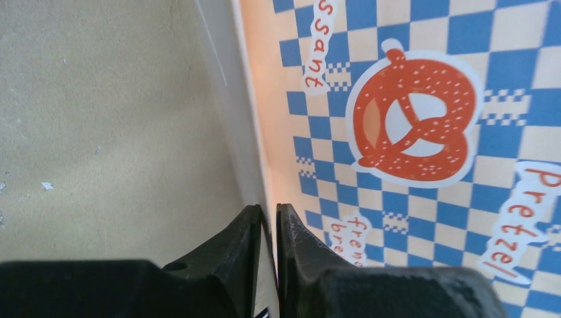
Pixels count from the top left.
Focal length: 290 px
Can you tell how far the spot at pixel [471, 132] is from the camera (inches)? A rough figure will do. 5 in
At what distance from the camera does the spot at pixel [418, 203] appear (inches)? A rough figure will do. 6 in
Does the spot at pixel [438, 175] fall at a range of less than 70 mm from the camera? no
